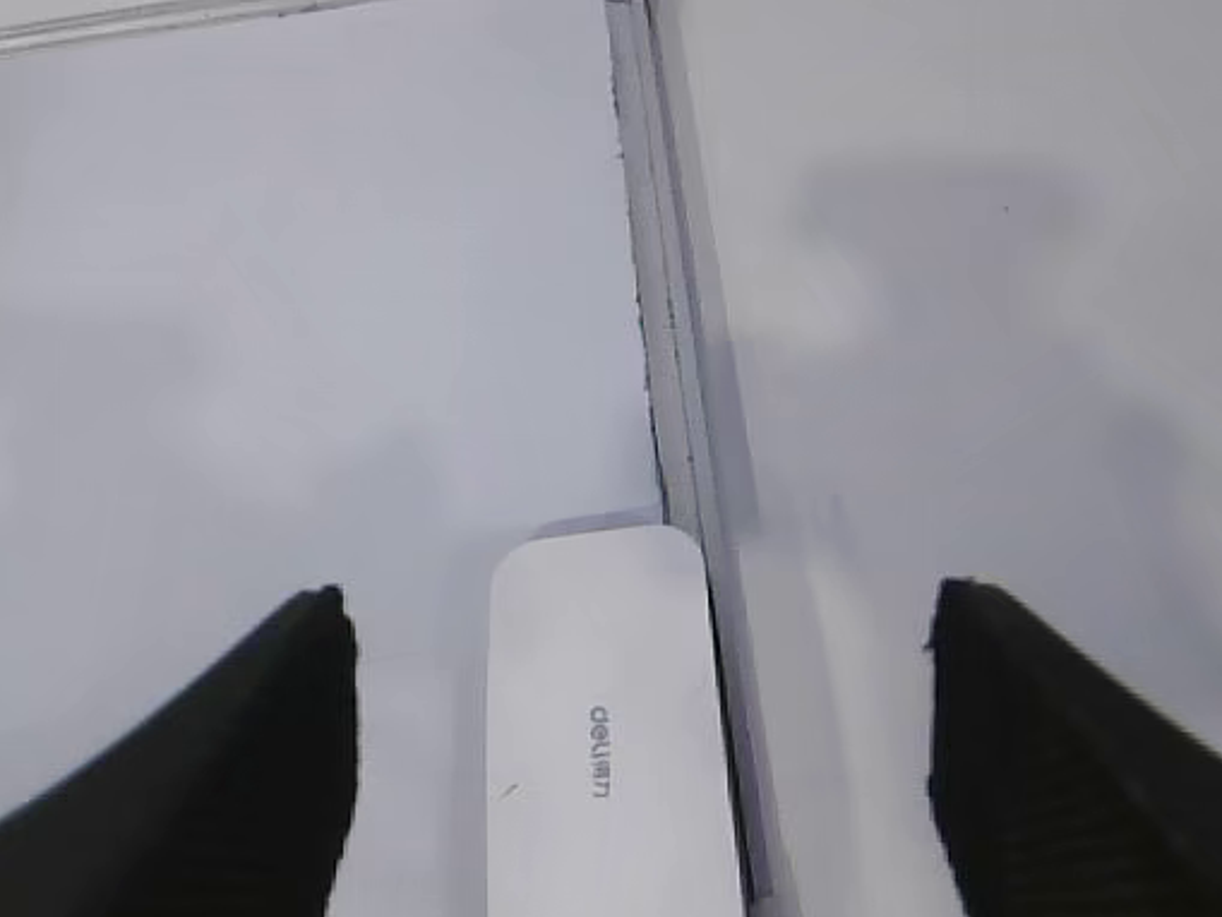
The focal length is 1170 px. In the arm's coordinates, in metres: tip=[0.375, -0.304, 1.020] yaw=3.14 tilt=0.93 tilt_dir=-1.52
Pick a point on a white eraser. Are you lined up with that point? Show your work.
White eraser: at (608, 778)
Going straight down, the gripper lands at: (683, 885)
Offset right in the image ≈ -0.017 m
Offset up in the image ≈ 0.025 m
Image right, in the arm's axes = (cos(yaw), sin(yaw)) = (cos(3.14), sin(3.14)) = (-1.000, 0.002)
Image up, in the arm's axes = (-sin(yaw), cos(yaw)) = (-0.002, -1.000)
Move = offset right * image right + offset up * image up = -0.017 * (-1.000, 0.002) + 0.025 * (-0.002, -1.000) = (0.017, -0.025) m
Target = tip + move = (0.375, -0.304) + (0.017, -0.025) = (0.392, -0.329) m
Distance to move = sqrt(0.017^2 + (-0.025)^2) = 0.030 m
Lined up (within 0.02 m)? 0.030 >= 0.02, so no
